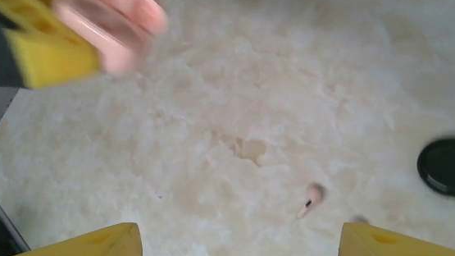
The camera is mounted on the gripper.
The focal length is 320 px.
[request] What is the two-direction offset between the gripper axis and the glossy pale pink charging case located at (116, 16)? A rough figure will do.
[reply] 65 mm to the left, 46 mm up.
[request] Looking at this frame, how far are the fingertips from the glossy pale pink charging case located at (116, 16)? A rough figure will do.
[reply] 132 mm.
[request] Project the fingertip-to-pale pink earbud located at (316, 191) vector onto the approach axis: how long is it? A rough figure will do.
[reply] 177 mm.
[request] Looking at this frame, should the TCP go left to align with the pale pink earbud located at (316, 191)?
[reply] No.
